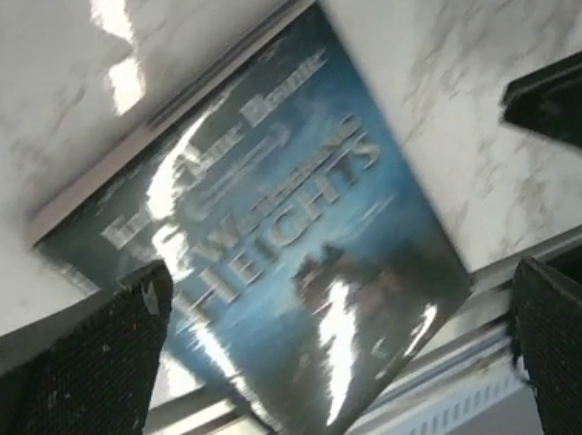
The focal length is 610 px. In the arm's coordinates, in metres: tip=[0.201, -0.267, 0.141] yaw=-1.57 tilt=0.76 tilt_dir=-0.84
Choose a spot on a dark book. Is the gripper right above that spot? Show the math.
Dark book: pixel (269, 184)
Going straight down, the gripper lands at: (174, 148)
Offset right in the picture ≈ 0.040 m
Offset up in the picture ≈ -0.024 m
Picture right, in the arm's axes = (cos(yaw), sin(yaw)) = (cos(-1.57), sin(-1.57)) = (0.001, -1.000)
Picture up, in the arm's axes = (-sin(yaw), cos(yaw)) = (1.000, 0.001)
Move = offset right × picture right + offset up × picture up = 0.040 × (0.001, -1.000) + (-0.024) × (1.000, 0.001) = (-0.024, -0.040) m
New position = tip + move = (0.201, -0.267) + (-0.024, -0.040) = (0.177, -0.307) m
Length of the move = √((-0.024)² + (-0.040)²) = 0.047 m
Lined up (within 0.02 m)? 0.047 ≥ 0.02, so no
